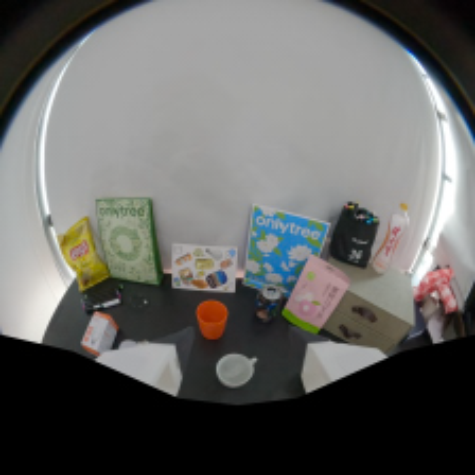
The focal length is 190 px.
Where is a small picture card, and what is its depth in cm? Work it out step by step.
Position in the image: (204, 268)
Edges: (172, 268), (236, 268)
Apparent size = 236 - 172 = 64 px
Actual size ~ 20.6 cm
Distance from the camera = focal length * actual size / apparent size = 190 * 20.6 / 64 = 61.2 cm
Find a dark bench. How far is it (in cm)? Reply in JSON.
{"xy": [160, 308], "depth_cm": 49.7}
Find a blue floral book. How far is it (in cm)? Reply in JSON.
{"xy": [283, 247], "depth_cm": 50.2}
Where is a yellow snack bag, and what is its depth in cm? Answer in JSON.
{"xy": [81, 253], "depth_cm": 45.4}
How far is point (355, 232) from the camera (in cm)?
43.9
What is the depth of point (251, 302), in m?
0.563
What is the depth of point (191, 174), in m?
0.447
